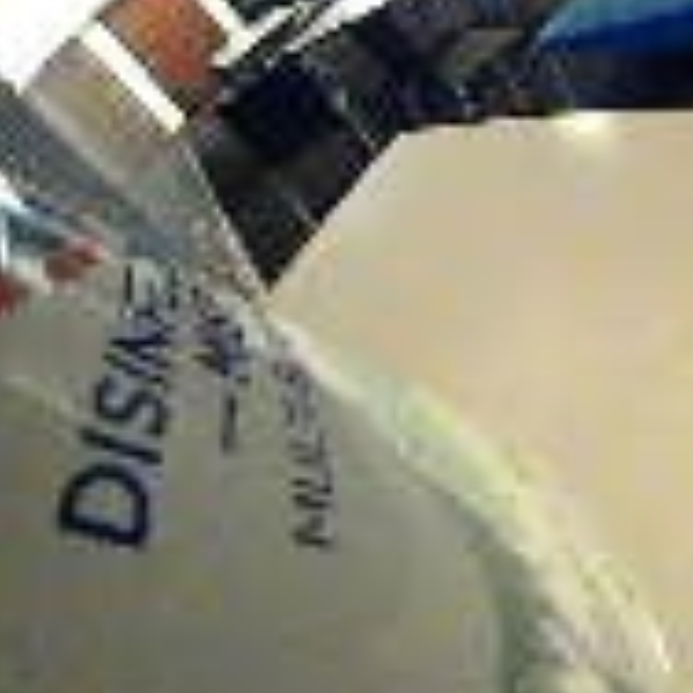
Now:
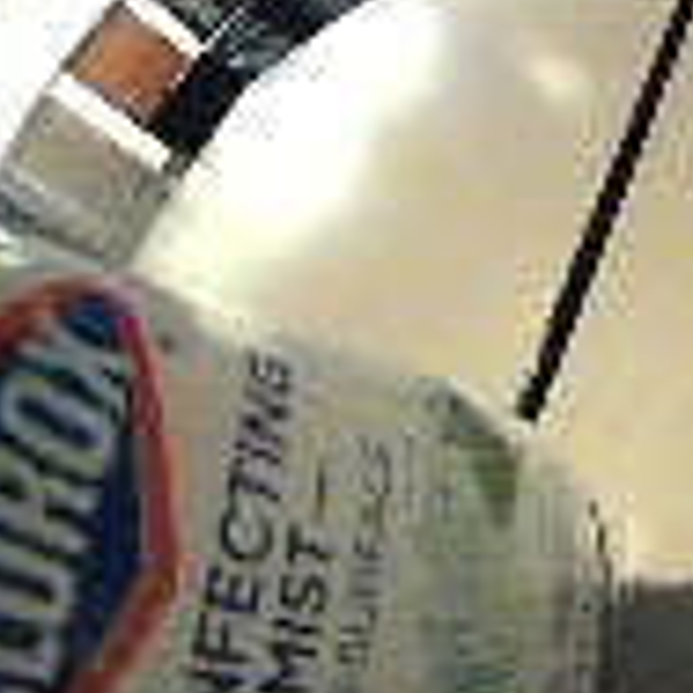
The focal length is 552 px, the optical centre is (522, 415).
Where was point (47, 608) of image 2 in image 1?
moved
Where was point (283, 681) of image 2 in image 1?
moved
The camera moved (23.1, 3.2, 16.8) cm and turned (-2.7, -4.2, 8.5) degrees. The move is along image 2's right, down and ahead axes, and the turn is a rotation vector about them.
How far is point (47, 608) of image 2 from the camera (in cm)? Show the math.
In image 1: it moved, so can't triangulate
Estimated depth: about 3.7 cm
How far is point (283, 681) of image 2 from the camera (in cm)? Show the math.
In image 1: it moved, so can't triangulate
Estimated depth: about 5.5 cm
